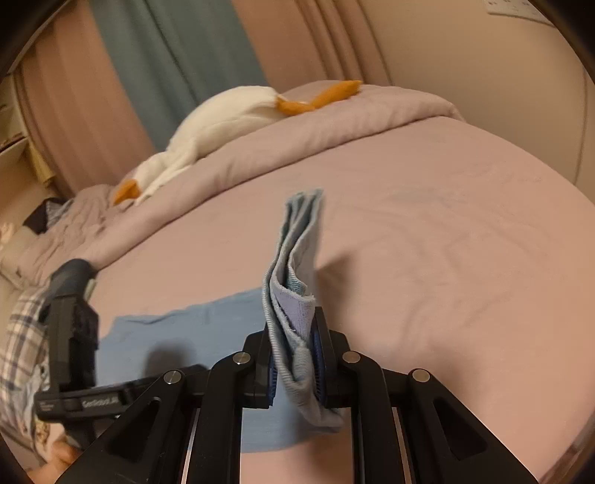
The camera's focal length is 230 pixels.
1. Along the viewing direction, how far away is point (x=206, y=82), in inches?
about 36.8 inches
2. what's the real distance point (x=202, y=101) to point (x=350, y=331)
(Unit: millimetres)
about 1345 millimetres
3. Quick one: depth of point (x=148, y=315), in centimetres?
about 28.7 centimetres
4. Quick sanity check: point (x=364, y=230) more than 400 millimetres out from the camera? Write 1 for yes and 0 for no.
0
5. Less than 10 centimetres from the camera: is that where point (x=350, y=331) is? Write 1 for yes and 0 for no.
0
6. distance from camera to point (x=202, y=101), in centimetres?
about 99.0 centimetres
